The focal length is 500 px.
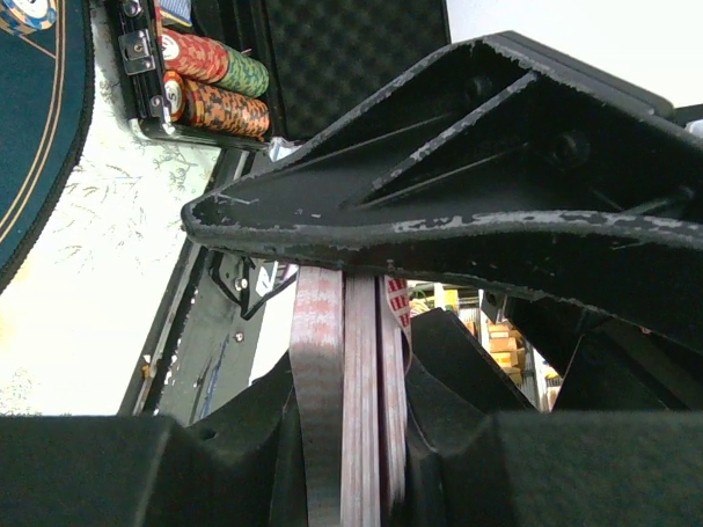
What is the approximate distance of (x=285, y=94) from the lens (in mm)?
583

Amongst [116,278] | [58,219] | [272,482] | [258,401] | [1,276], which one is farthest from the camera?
[116,278]

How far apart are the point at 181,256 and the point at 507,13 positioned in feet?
1.664

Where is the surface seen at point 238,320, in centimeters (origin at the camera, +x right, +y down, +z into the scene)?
(-11.7, 5.9, 51.4)

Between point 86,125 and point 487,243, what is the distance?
0.344m

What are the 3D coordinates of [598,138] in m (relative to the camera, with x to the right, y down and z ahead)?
(0.048, -0.024, 0.096)

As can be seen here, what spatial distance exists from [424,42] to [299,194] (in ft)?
1.624

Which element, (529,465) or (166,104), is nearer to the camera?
(529,465)

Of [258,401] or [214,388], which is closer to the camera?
[258,401]

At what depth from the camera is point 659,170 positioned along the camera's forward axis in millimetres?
91

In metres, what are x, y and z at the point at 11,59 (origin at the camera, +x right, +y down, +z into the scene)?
(-0.202, -0.121, 0.298)

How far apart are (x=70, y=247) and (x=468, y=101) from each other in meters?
0.300

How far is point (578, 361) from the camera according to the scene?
5.22 inches

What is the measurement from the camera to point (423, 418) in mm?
80

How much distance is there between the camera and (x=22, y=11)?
0.956ft

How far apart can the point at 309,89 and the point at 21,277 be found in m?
0.382

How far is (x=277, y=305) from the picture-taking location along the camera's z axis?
0.605 m

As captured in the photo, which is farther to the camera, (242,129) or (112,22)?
(242,129)

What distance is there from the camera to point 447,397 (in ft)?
0.294

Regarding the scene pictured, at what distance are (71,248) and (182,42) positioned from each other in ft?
0.663

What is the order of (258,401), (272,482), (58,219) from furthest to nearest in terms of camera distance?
1. (58,219)
2. (258,401)
3. (272,482)

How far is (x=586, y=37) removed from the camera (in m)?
0.620

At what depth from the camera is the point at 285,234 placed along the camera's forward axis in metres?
0.110
